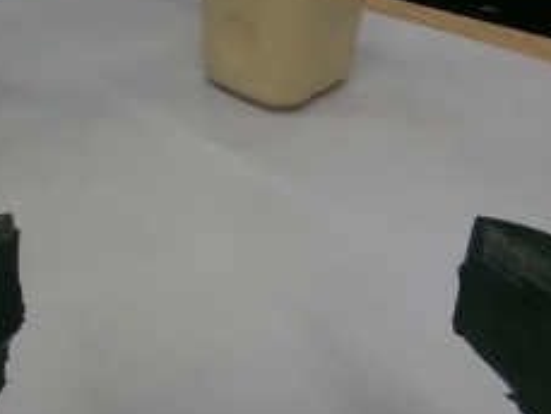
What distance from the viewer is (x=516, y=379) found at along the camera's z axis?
0.285ft

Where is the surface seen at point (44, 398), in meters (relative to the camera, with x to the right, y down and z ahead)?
(-0.083, 0.069, 0.176)

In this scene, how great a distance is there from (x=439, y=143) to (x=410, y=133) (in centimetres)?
1.7

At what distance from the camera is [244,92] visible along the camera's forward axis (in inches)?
13.37

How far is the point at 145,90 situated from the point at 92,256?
0.16 meters

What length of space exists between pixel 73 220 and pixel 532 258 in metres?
0.21

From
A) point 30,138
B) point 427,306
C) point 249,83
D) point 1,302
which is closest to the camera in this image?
point 1,302

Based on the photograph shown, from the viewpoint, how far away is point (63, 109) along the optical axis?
32.6cm

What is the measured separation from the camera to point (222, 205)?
26.5cm

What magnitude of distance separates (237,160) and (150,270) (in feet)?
0.31

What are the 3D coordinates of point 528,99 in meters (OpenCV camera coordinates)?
(0.159, -0.069, 0.368)

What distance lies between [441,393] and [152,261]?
0.13 meters

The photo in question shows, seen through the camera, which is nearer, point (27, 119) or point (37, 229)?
point (37, 229)

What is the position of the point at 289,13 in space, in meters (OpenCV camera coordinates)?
(0.007, -0.106, 0.293)

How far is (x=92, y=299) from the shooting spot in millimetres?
212

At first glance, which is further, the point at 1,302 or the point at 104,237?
the point at 104,237

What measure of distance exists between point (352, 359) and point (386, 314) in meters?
0.03

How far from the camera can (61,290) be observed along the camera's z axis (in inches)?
8.43

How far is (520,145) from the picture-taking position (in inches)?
12.83

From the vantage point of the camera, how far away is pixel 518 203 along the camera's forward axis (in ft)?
0.93

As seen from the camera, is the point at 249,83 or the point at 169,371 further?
the point at 249,83

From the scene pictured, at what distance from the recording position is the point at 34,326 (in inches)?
7.83

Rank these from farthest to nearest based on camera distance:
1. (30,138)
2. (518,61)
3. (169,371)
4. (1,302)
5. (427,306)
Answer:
(518,61)
(30,138)
(427,306)
(169,371)
(1,302)
